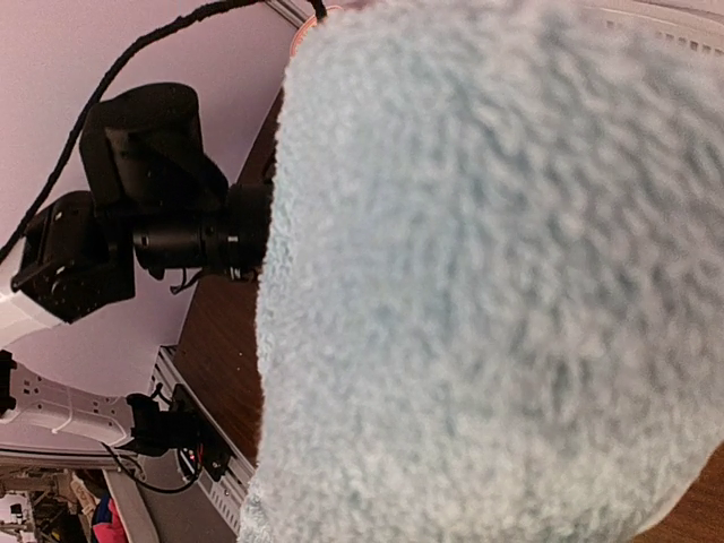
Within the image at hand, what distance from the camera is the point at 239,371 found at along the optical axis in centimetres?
52.7

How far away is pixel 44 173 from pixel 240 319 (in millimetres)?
409

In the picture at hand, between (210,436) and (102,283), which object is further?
(210,436)

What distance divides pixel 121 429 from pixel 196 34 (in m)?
0.655

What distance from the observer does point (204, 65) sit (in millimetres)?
588

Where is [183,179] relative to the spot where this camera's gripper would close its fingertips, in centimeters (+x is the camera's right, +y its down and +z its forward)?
(-10.5, -10.5, 10.3)

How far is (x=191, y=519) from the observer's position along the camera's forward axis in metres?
0.527

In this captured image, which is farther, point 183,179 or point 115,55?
point 115,55

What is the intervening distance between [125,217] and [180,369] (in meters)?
0.517

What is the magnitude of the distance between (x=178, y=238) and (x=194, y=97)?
0.090 meters

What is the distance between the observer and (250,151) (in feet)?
2.146

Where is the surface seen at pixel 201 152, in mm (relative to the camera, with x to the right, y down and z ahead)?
(-95, -67, 199)

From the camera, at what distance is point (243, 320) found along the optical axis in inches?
21.46

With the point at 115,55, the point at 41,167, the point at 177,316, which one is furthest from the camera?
the point at 177,316

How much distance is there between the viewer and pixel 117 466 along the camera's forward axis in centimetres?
63.9

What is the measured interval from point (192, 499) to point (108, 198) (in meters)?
0.580

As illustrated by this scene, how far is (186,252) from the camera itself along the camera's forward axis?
0.232 meters

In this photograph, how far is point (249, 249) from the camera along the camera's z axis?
24.0cm

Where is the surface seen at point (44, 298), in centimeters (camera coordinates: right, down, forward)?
(-21.3, 1.9, 19.0)

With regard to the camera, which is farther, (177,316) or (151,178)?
(177,316)

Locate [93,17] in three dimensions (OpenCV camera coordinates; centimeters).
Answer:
(-44.1, -40.5, 41.2)

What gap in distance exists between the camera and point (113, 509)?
1.807 ft

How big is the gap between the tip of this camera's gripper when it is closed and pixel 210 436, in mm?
542

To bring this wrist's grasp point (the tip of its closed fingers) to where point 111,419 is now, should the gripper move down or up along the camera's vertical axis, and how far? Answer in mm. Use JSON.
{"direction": "down", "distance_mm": 145}

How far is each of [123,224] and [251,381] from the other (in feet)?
1.155

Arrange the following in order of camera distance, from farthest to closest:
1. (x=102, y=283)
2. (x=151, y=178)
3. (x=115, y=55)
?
(x=115, y=55), (x=102, y=283), (x=151, y=178)
